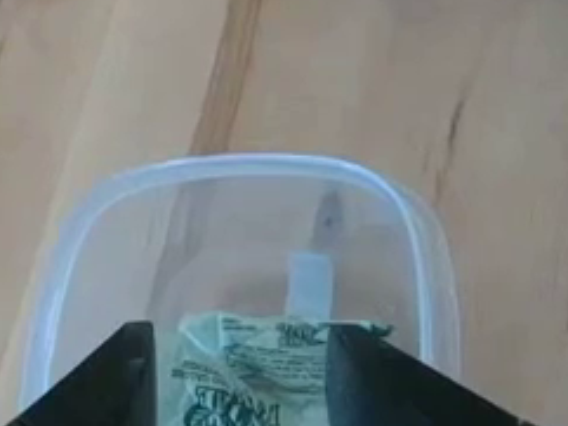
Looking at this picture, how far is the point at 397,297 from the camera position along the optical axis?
0.199 m

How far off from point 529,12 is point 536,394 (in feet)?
0.330

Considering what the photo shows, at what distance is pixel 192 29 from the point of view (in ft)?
0.810

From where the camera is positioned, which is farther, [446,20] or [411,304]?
[446,20]

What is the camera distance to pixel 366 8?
0.231 metres

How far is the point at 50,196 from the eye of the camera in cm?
24.1

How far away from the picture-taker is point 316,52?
0.230m

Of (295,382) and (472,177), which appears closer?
(295,382)

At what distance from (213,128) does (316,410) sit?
93 mm

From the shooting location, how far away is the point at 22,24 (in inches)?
10.67

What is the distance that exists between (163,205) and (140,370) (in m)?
0.144

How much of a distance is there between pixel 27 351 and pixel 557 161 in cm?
15.7

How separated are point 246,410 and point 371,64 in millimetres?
104

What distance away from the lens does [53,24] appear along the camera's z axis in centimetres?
26.6

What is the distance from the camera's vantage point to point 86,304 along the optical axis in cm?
22.5

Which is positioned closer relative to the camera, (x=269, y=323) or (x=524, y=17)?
(x=269, y=323)

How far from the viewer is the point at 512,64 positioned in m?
0.212

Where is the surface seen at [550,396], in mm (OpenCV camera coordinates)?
(59, 42, 182)

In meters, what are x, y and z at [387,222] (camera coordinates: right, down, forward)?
(0.026, 0.003, 0.207)

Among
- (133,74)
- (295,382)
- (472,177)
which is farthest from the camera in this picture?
(133,74)

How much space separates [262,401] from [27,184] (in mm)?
116

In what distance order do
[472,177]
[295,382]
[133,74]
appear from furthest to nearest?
[133,74], [472,177], [295,382]

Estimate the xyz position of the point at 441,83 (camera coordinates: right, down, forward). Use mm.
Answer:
(42, -35, 216)
